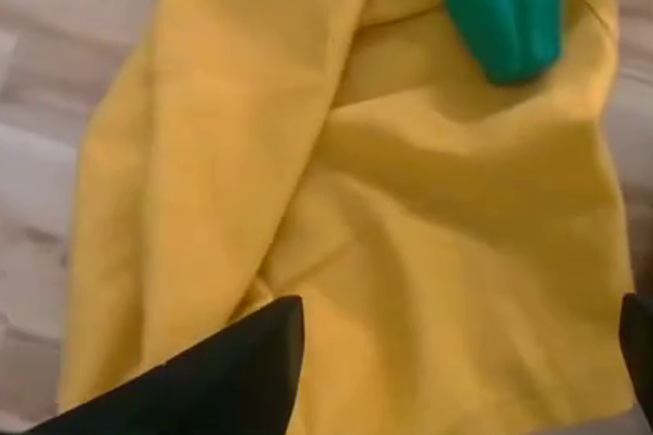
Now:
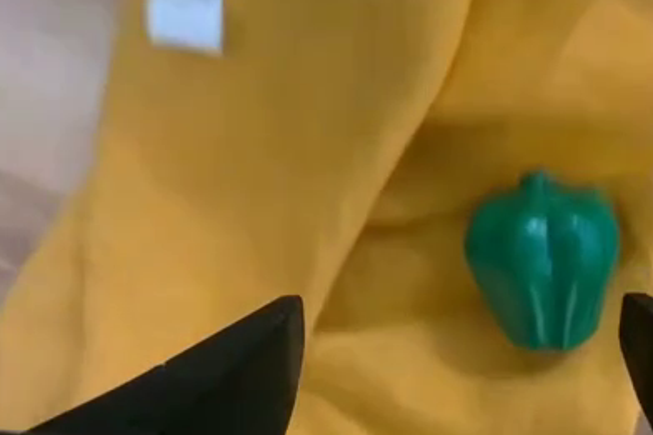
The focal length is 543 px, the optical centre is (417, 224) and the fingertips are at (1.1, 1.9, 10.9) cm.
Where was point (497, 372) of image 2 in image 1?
[486, 112]
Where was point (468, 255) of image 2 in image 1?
[448, 11]
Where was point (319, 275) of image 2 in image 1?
[332, 43]
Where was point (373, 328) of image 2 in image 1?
[381, 96]
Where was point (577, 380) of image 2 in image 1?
[550, 93]
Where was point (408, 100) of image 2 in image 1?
out of view
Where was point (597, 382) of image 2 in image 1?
[566, 88]
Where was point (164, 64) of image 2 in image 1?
out of view
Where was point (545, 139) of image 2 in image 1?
out of view
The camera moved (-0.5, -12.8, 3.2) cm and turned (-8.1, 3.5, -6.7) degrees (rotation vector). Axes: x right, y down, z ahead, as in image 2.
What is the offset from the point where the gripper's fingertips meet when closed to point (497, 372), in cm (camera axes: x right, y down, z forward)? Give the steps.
In image 1: (486, 112)
Lens distortion: small
Without the rotation = (486, 112) rotated by (8.1, -3.5, 6.7) degrees = (472, 38)
Disparity in y = 38 - 372 = -334 px
Pixels from centre = 38 - 224 = -186 px
Depth = (focal length * move down - pixels from centre * move ahead) / disparity = (543 * (-12.8) - (-186) * 3.2) / (-334) = (-6950.4 - (-595.2)) / (-334) = -6355.2 / (-334) = 19.0 cm
Right of the camera = (x - centre x) * depth / focal length = (497 - 417) * 19.0 / 543 = 2.8 cm
Down from the camera = (y - centre y) * depth / focal length = (372 - 224) * 19.0 / 543 = 5.2 cm
Offset = (right, down, depth) - fingertips = (2.8, 5.2, 19.0) - (1.1, 1.9, 10.9) = (1.7, 3.3, 8.1) cm
Between the fingers? no
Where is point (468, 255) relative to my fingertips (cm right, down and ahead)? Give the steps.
In image 1: (448, 11)
Lens distortion: small
Without the rotation = (448, 11) rotated by (8.1, -3.5, 6.7) degrees = (447, -79)
Disparity in y = -79 - 255 = -334 px
Pixels from centre = -79 - 224 = -303 px
Depth = (focal length * move down - pixels from centre * move ahead) / disparity = (543 * (-12.8) - (-303) * 3.2) / (-334) = (-6950.4 - (-969.6)) / (-334) = -5980.8 / (-334) = 17.9 cm
Right of the camera = (x - centre x) * depth / focal length = (468 - 417) * 17.9 / 543 = 1.7 cm
Down from the camera = (y - centre y) * depth / focal length = (255 - 224) * 17.9 / 543 = 1.0 cm
Offset = (right, down, depth) - fingertips = (1.7, 1.0, 17.9) - (1.1, 1.9, 10.9) = (0.6, -0.9, 7.0) cm
Between the fingers? no
